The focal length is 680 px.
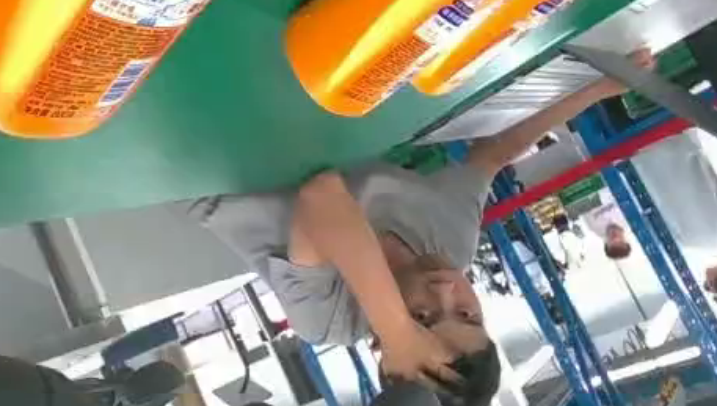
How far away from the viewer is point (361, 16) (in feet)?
1.359

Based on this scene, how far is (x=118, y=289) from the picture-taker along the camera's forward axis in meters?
1.400

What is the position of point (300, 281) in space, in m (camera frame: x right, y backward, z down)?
(-0.095, -1.072, 0.126)

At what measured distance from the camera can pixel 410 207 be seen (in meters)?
1.217

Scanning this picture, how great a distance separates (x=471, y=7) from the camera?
41.1 cm

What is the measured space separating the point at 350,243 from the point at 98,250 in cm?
72.1

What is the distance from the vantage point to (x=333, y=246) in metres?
0.971

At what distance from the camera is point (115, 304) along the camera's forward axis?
137.5cm

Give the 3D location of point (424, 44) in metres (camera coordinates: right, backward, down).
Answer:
(0.038, -0.429, -0.096)

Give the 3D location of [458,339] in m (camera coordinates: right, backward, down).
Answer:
(0.142, -1.001, 0.199)

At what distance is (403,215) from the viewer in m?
1.213

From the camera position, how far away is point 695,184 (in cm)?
335.8

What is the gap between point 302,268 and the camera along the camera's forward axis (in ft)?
3.424
